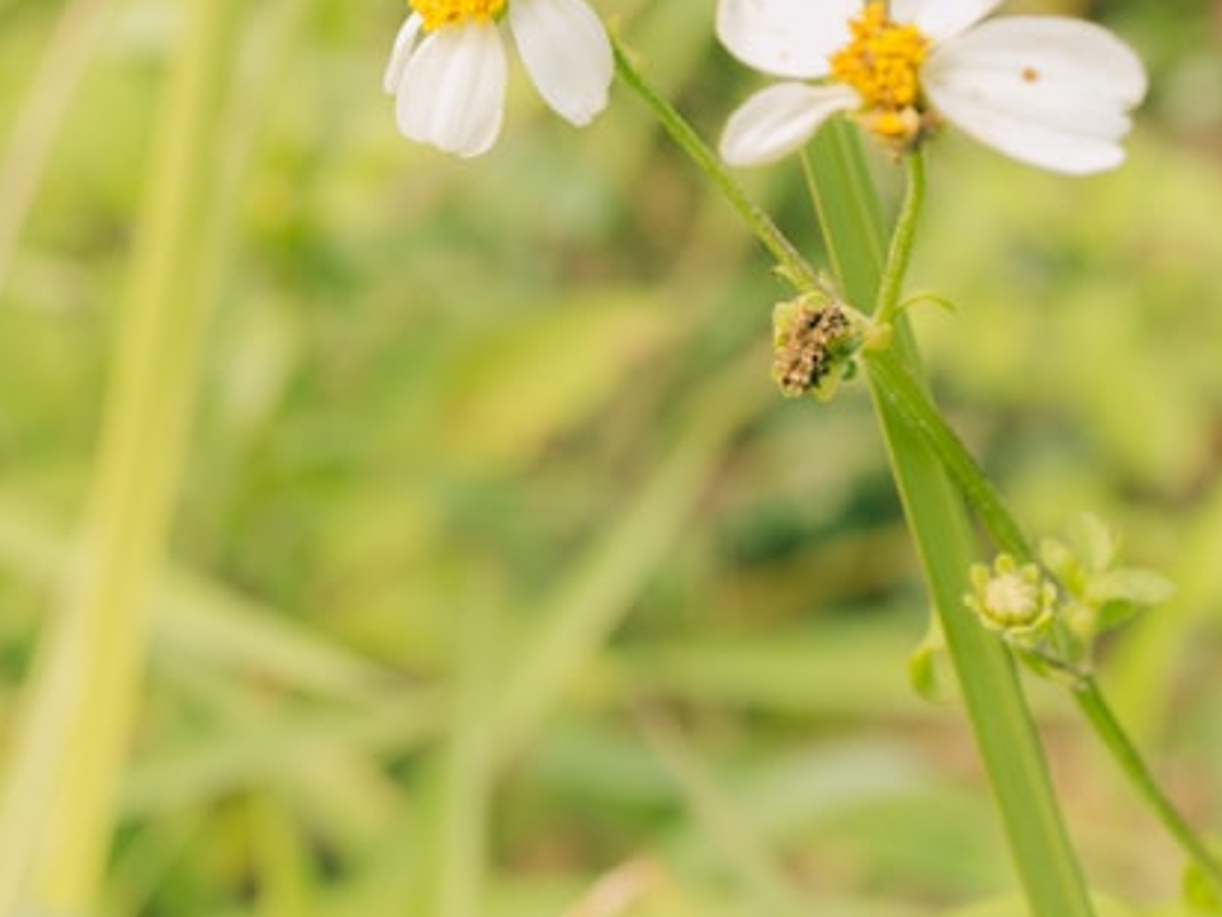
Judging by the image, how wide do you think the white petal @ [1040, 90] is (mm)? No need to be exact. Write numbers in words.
Ten millimetres.
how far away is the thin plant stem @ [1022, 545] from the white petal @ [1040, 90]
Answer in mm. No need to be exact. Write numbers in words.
Thirty-eight millimetres.
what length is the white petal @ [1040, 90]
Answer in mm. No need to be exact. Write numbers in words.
Fifteen millimetres.
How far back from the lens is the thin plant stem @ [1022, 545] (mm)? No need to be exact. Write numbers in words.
Two hundred twenty-seven millimetres.
